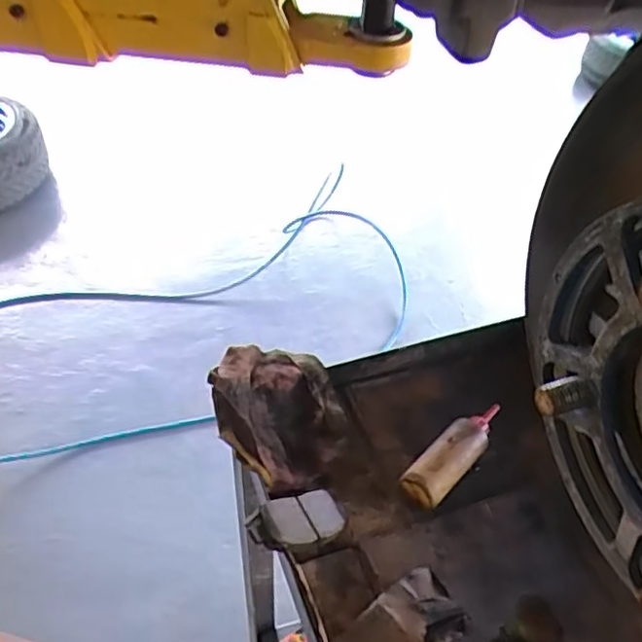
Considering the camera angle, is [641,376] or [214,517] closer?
[641,376]

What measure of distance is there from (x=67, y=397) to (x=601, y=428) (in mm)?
1620

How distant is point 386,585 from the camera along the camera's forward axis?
0.59m

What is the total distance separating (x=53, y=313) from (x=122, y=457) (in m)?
0.51

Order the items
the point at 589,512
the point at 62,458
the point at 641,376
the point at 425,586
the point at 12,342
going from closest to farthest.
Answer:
the point at 641,376 < the point at 589,512 < the point at 425,586 < the point at 62,458 < the point at 12,342

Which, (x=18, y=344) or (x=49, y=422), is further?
(x=18, y=344)

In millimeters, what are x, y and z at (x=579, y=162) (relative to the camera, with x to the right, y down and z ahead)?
(110, -67, 274)

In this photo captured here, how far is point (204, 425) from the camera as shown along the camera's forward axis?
61.93 inches

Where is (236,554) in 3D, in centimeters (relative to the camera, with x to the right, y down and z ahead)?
(-18.0, 50.0, 137.9)

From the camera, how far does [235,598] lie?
1.35 metres

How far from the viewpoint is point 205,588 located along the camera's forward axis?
1356mm

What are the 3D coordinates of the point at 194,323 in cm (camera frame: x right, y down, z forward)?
(-34.8, 0.7, 177.2)

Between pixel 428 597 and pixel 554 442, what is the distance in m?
0.37

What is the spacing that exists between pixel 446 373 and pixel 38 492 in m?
1.17

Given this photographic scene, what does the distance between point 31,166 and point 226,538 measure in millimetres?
1576

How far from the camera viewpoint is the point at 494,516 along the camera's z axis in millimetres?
647

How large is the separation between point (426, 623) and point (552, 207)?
1.336ft

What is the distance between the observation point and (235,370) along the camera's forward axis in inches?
26.10

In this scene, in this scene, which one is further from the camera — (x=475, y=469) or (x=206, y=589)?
(x=206, y=589)

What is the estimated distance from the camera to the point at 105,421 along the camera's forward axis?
5.241 feet

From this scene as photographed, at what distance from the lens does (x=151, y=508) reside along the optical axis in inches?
58.29

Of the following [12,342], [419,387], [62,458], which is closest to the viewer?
[419,387]

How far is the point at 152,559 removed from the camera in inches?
54.81
